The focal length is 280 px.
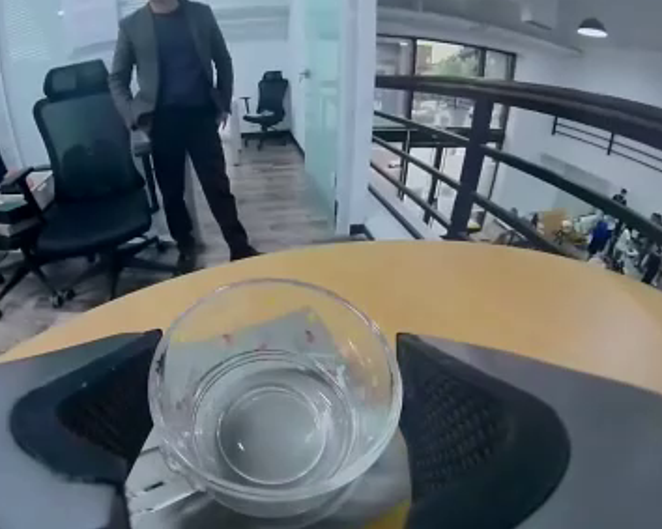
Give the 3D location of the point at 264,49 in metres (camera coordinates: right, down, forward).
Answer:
(-0.819, -2.900, 3.048)

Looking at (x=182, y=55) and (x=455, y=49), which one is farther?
(x=455, y=49)

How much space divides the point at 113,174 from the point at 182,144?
0.422 metres

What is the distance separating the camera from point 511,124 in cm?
498.9

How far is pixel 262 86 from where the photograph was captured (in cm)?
334.7

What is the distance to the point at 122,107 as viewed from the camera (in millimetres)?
868

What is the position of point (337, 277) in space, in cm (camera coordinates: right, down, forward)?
(0.8, 1.5, 32.5)

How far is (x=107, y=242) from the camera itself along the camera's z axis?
912 mm

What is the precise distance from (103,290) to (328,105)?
1703 millimetres

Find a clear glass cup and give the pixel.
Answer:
(277, 397)

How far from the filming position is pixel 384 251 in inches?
14.63

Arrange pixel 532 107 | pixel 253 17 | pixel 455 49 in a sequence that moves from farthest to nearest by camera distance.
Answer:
pixel 455 49 → pixel 253 17 → pixel 532 107

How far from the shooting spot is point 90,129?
94.6cm

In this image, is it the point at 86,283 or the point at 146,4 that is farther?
the point at 86,283

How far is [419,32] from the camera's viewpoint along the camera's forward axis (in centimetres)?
344.1

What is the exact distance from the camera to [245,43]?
114.63 inches

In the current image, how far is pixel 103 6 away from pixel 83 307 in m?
1.562

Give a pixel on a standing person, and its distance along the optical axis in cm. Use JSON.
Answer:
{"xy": [169, 101], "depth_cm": 93.5}

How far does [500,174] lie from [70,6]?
22.464 feet
